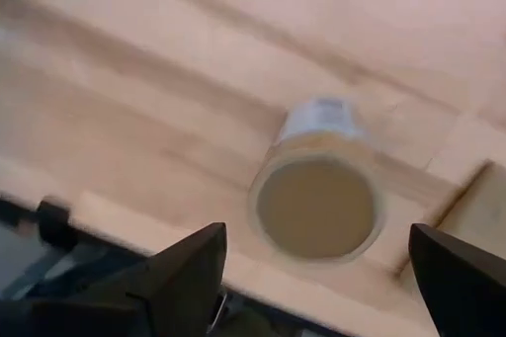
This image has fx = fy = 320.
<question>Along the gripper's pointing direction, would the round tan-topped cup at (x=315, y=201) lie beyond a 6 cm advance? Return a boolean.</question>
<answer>false</answer>
